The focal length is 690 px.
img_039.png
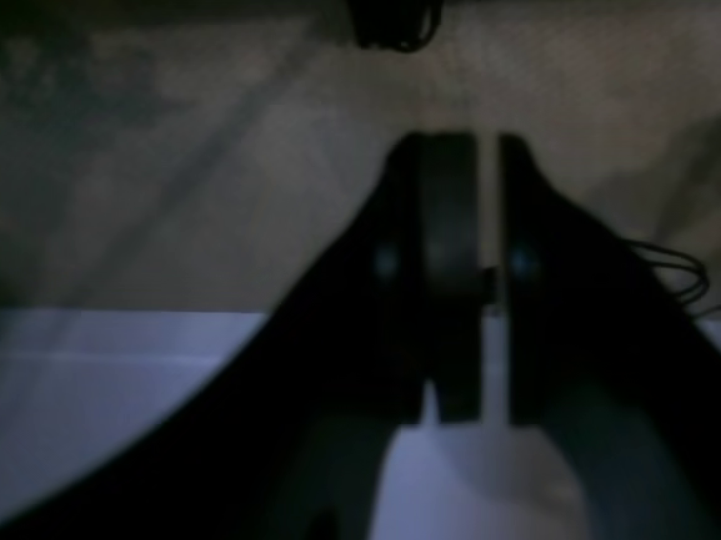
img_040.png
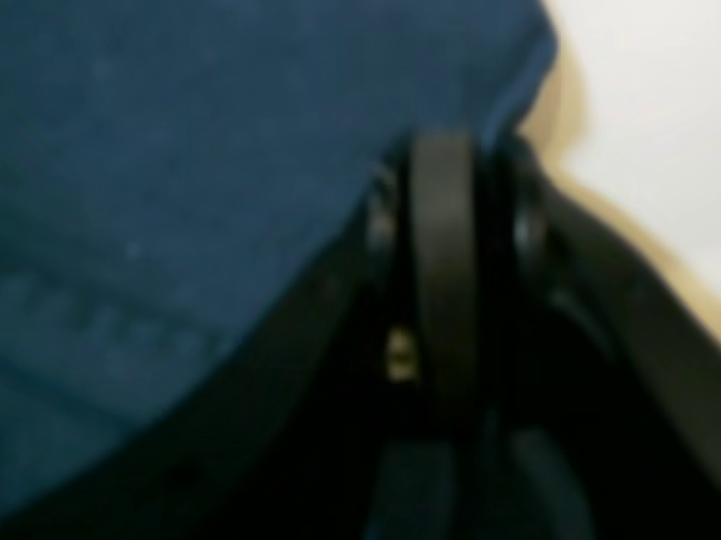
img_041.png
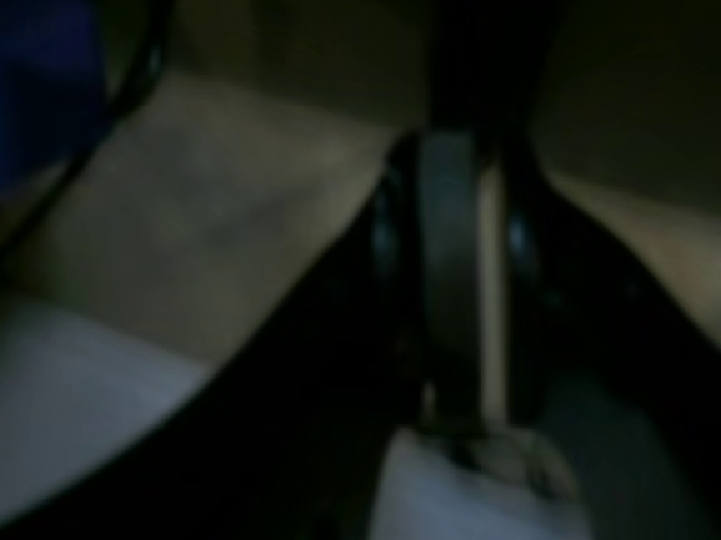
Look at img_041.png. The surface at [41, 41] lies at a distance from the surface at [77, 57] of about 1.1 centimeters.
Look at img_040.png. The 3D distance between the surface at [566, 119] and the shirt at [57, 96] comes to 8.7 centimeters.
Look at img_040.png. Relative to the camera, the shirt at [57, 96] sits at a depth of 12.5 centimeters.
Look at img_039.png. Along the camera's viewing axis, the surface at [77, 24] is 80.8 centimeters out.
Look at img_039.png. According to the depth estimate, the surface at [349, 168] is 92.7 centimeters from the camera.
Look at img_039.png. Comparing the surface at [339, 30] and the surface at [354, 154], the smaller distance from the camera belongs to the surface at [339, 30].
